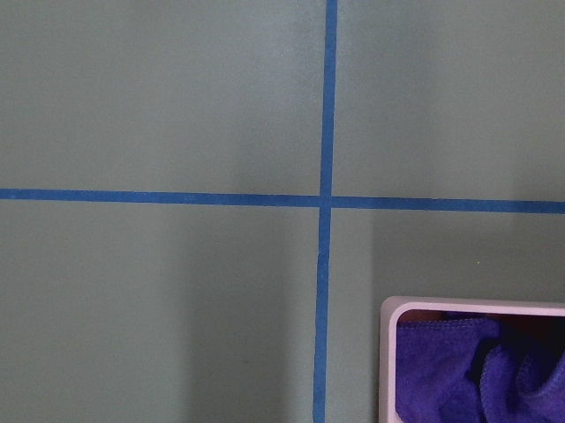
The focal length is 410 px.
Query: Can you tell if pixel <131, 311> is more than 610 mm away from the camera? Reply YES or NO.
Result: NO
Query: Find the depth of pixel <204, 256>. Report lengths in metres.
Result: Its depth is about 0.36 m.
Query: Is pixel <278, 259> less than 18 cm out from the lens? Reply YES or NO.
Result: NO
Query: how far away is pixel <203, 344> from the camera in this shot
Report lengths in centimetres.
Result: The camera is 35 cm from pixel <203, 344>.
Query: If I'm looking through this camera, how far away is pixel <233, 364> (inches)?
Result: Depth: 14 in.
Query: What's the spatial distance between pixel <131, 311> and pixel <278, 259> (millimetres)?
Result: Approximately 139 mm.
